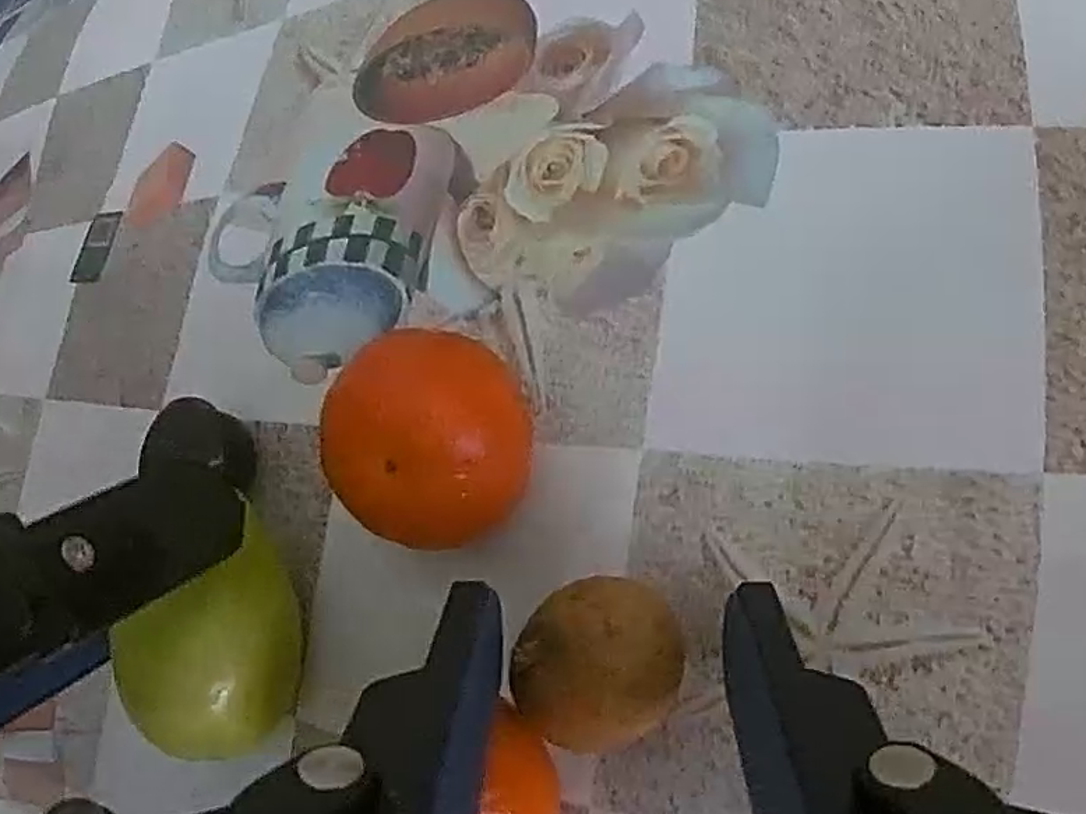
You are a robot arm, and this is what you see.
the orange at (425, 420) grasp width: 1.4 inches
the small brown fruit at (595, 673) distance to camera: 4.6 inches
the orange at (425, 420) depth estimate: 5.3 inches
